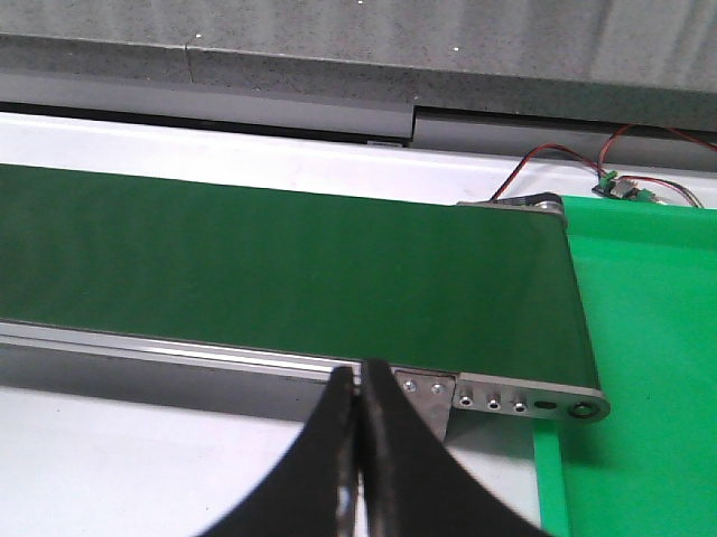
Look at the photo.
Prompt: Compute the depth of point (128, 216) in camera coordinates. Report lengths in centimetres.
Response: 37.8 cm.

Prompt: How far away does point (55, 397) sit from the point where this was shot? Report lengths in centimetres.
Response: 35.5 cm.

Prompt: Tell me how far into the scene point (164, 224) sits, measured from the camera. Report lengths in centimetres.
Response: 37.4 cm.

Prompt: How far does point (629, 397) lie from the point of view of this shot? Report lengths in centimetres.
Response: 35.1 cm.

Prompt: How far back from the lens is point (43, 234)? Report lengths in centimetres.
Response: 36.4 cm.

